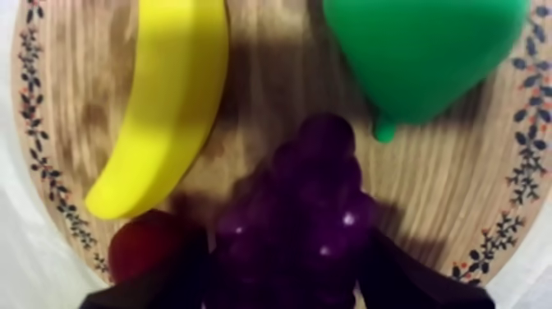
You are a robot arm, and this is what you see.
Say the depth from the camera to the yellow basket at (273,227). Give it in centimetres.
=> not visible
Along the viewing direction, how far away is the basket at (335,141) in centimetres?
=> not visible
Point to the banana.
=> (164,107)
